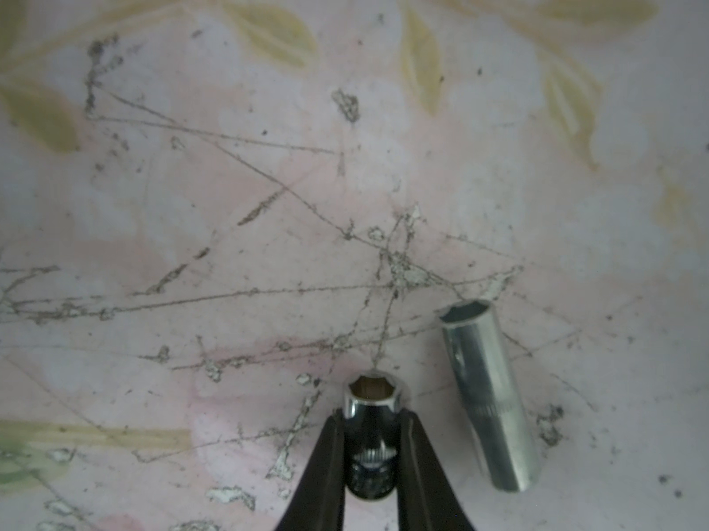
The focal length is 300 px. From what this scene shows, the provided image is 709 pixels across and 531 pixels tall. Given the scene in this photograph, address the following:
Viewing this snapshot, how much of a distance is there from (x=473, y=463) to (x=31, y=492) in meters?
0.164

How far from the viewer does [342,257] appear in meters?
0.093

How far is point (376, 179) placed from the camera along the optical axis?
0.290 feet

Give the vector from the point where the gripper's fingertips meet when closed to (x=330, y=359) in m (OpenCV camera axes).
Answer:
(-0.013, -0.020, 0.002)

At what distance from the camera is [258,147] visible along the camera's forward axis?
9.1 cm

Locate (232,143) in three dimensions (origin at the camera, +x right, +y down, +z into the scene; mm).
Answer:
(-37, -35, 92)

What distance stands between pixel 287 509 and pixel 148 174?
0.314ft

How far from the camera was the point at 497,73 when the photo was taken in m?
0.080

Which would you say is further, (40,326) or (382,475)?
(40,326)

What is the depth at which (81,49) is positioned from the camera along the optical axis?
9.3 centimetres

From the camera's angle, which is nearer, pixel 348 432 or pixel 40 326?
pixel 348 432

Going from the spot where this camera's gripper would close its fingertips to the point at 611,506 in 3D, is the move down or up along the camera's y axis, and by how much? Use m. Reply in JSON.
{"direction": "down", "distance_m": 0.024}

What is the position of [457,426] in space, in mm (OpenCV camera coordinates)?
(34, 49, 96)

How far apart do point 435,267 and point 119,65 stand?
112 millimetres

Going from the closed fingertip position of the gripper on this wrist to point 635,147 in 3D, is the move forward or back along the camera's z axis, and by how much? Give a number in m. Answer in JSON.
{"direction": "back", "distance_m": 0.018}

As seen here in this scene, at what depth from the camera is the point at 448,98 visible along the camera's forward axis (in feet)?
0.271

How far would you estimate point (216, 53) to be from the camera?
89 millimetres

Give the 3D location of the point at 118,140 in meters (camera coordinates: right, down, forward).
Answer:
(-0.074, -0.037, 0.096)

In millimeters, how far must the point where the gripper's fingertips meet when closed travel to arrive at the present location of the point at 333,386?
17

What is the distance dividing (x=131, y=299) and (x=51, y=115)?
59 millimetres

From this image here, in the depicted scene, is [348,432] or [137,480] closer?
[348,432]

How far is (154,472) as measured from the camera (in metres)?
0.113

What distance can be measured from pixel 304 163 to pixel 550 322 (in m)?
0.087

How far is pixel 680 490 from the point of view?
91 millimetres

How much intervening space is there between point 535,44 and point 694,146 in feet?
0.167
